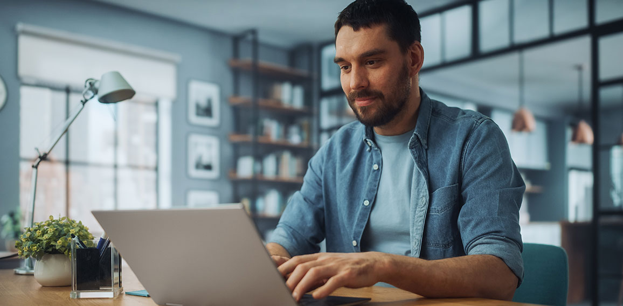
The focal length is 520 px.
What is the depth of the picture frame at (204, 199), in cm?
543.0
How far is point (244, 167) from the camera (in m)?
5.625
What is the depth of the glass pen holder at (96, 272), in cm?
104.0
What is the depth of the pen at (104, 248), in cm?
106.2
